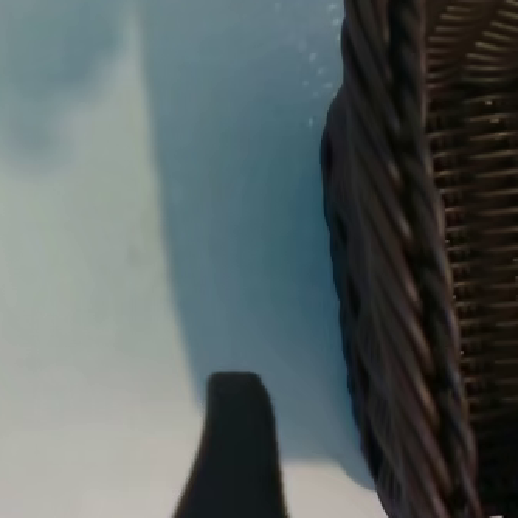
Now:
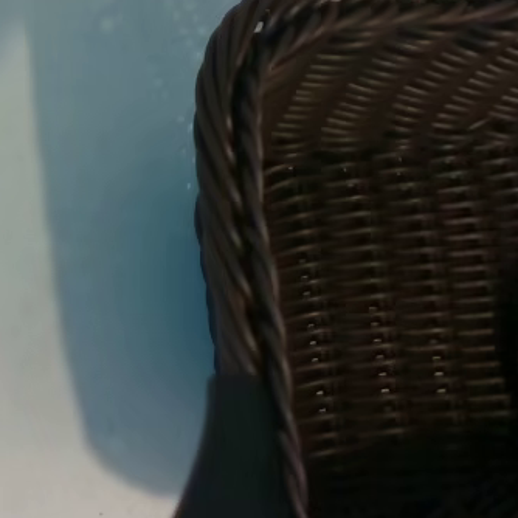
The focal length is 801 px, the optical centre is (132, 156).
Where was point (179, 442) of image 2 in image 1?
[302, 402]
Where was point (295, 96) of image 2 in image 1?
[444, 14]
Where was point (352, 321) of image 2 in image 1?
[496, 273]
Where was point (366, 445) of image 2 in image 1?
[511, 411]
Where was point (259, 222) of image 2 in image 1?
[422, 151]
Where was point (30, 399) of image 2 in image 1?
[141, 351]
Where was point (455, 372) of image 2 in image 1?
out of view
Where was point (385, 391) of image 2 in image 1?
out of view
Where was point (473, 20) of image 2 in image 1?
out of view
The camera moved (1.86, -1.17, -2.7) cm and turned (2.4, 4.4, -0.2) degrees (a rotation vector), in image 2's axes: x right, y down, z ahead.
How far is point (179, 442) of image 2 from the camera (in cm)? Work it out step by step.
In image 1: (302, 402)
Lens distortion: small
Without the rotation = (302, 402) rotated by (-2.4, -4.4, 0.2) degrees = (240, 436)
Disparity in x = 240 - 179 = 61 px
Pixels from centre = 240 - 132 = 108 px
Depth = (focal length × move right - pixels from centre × move ahead) / disparity = (801 × 1.86 - 108 × (-2.7)) / 61 = (1489.86 - (-291.6)) / 61 = 1781.46 / 61 = 29.2 cm
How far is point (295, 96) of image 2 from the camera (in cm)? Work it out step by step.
In image 1: (444, 14)
Lens distortion: small
Without the rotation = (444, 14) rotated by (-2.4, -4.4, 0.2) degrees = (374, 53)
Disparity in x = 374 - 295 = 79 px
Pixels from centre = 374 - 132 = 242 px
Depth = (focal length × move right - pixels from centre × move ahead) / disparity = (801 × 1.86 - 242 × (-2.7)) / 79 = (1489.86 - (-653.4)) / 79 = 2143.26 / 79 = 27.1 cm
